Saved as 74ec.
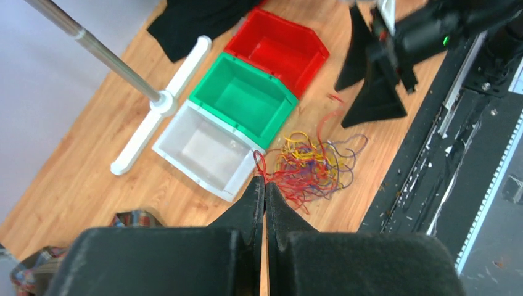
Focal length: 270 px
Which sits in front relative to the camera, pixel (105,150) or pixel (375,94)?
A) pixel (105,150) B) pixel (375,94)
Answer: B) pixel (375,94)
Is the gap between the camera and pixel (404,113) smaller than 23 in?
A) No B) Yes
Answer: B) Yes
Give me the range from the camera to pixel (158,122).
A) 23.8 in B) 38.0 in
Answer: A) 23.8 in
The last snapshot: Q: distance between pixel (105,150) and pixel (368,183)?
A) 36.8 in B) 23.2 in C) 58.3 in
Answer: B) 23.2 in
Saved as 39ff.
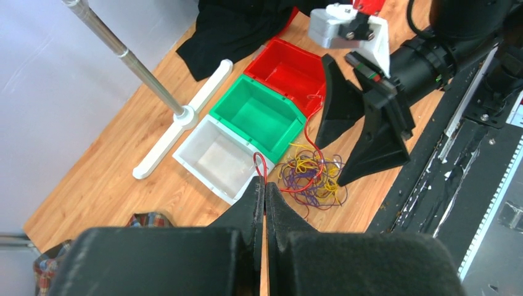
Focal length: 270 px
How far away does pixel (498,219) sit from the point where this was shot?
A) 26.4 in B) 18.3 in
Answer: B) 18.3 in
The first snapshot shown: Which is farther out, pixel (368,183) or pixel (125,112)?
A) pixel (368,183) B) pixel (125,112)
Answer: B) pixel (125,112)
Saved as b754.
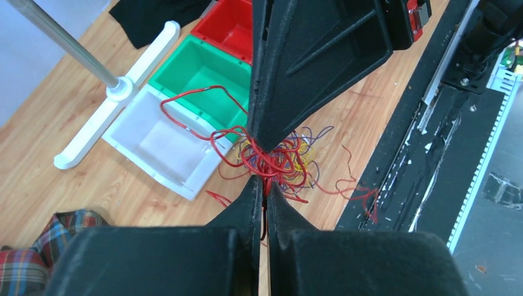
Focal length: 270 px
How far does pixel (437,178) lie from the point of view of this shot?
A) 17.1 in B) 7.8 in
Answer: A) 17.1 in
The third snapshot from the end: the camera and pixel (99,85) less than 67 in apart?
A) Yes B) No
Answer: A) Yes
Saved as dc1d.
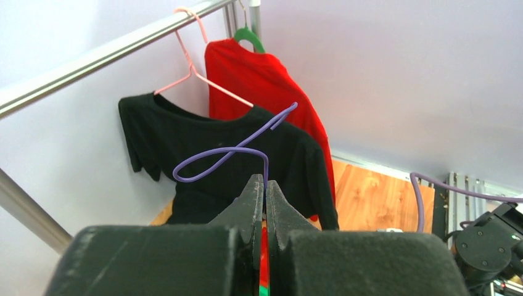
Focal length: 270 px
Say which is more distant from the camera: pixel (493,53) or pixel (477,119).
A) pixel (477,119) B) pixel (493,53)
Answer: A) pixel (477,119)
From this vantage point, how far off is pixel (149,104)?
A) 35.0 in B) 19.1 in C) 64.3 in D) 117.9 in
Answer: B) 19.1 in
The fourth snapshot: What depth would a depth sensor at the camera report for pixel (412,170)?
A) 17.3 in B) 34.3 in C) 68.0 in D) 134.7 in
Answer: B) 34.3 in
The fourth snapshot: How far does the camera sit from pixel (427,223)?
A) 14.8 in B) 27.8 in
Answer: B) 27.8 in
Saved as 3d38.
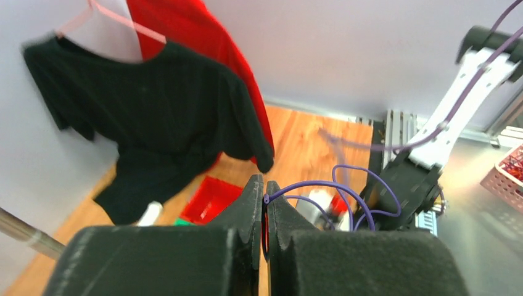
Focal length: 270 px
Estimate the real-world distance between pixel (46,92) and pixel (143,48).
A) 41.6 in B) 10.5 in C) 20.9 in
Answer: B) 10.5 in
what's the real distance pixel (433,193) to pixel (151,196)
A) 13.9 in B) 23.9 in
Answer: B) 23.9 in
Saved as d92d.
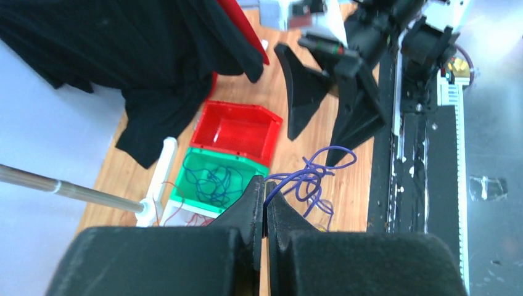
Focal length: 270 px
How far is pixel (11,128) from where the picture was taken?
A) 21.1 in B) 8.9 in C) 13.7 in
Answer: A) 21.1 in
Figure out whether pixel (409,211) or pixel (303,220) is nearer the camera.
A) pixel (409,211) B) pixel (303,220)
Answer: B) pixel (303,220)
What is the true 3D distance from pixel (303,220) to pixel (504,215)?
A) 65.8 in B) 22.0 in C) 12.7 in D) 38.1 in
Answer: B) 22.0 in
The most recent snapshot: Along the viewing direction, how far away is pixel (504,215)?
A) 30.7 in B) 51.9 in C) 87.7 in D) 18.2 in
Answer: D) 18.2 in
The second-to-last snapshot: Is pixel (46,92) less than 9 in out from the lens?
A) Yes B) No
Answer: B) No
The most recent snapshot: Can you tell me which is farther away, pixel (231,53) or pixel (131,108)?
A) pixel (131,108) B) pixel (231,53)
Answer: A) pixel (131,108)
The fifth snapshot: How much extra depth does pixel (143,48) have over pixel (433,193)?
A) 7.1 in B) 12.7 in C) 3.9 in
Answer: B) 12.7 in
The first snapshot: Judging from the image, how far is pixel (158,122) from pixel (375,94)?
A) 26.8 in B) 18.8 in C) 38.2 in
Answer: B) 18.8 in
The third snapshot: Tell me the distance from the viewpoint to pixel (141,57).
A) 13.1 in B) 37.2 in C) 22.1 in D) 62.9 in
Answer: C) 22.1 in
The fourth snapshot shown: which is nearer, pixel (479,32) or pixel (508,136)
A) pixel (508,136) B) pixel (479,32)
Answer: B) pixel (479,32)
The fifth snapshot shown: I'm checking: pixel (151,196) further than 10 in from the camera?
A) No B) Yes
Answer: B) Yes
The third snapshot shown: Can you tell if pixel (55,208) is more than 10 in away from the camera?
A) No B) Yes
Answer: B) Yes
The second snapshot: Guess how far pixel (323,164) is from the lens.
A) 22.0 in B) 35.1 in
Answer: A) 22.0 in
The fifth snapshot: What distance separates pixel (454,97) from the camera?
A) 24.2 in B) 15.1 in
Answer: B) 15.1 in
